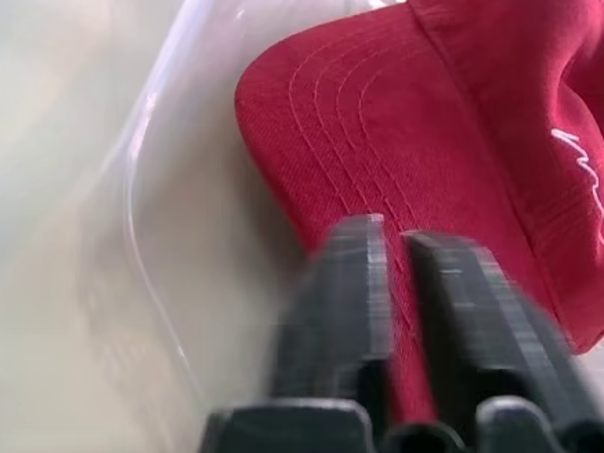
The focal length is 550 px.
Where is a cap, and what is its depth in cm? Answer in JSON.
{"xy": [509, 109], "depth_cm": 19.1}
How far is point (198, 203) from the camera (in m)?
0.152
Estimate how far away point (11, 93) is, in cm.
12.7
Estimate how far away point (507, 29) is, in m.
0.201
